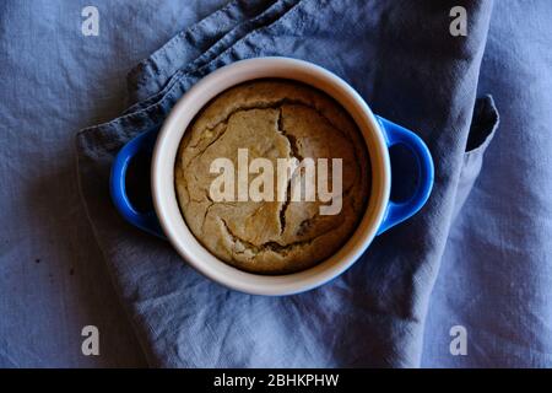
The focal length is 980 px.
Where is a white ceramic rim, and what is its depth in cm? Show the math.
Pixel: (178, 132)
Opposite edges: (158, 213), (382, 134)
Apparent size = sqrt((382 - 158)^2 + (213 - 134)^2) = 238 px
Actual size: about 9.8 cm
Distance from the camera = focal length * actual size / apparent size = 980 * 9.8 / 238 = 40.4 cm
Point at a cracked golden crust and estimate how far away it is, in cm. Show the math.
Pixel: (271, 139)
Opposite edges: (261, 272), (281, 80)
Apparent size = sqrt((281 - 261)^2 + (272 - 80)^2) = 193 px
Actual size: about 8.2 cm
Distance from the camera = focal length * actual size / apparent size = 980 * 8.2 / 193 = 41.6 cm
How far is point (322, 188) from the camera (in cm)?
41.3
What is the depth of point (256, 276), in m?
0.413
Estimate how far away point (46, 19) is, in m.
0.460
